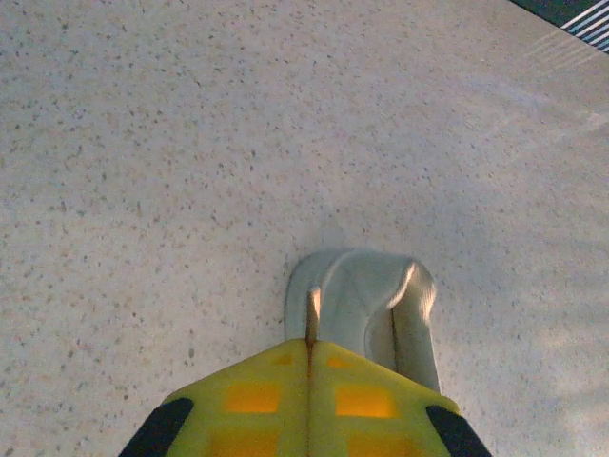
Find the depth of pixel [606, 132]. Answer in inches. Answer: about 21.0 in
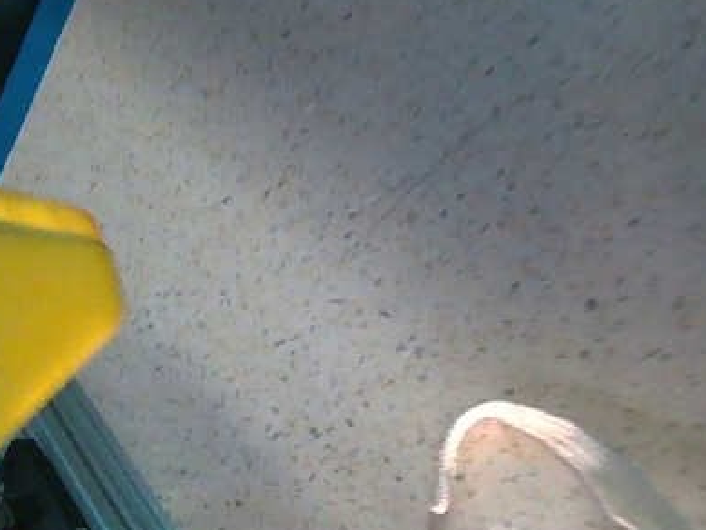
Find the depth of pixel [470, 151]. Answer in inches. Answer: about 10.3 in
